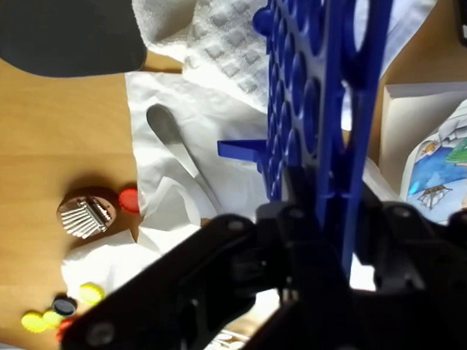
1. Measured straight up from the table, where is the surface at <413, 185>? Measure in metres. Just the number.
0.030
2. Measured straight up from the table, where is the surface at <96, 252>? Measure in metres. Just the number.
0.020
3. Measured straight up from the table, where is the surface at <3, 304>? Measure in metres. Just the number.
0.000
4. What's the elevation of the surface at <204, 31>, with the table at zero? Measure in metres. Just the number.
0.055
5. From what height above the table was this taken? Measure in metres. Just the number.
0.366
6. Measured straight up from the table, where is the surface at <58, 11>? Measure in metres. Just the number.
0.021
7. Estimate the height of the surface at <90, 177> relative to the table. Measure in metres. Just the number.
0.000
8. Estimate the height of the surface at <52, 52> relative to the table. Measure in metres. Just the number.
0.026
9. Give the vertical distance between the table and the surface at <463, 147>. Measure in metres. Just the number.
0.022
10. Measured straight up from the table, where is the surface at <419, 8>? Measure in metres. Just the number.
0.023
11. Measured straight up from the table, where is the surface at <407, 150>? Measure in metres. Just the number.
0.027
